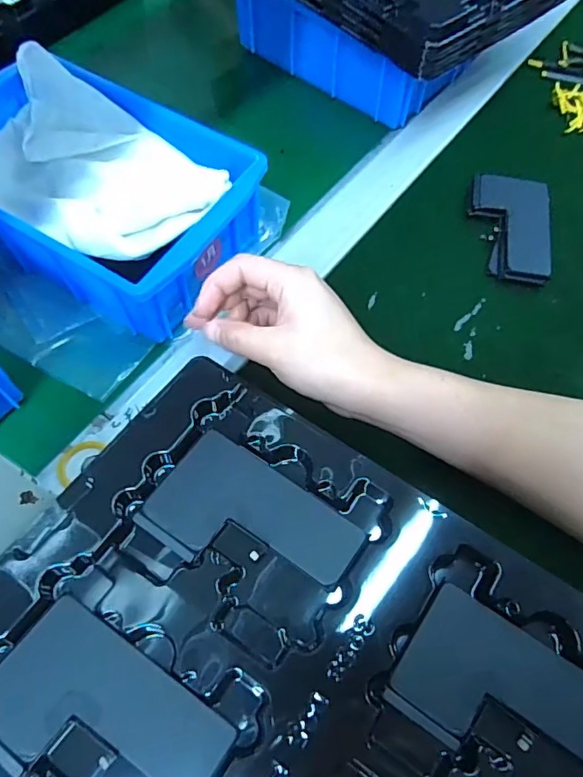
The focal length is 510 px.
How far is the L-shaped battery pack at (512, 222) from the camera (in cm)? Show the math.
Edge pixels: (509, 176), (509, 281)
True size: about 8.1 cm
Size in pixels = 281 - 176 = 105 px
Distance from the camera = focal length * true size / size in pixels = 510 * 8.1 / 105 = 39.3 cm
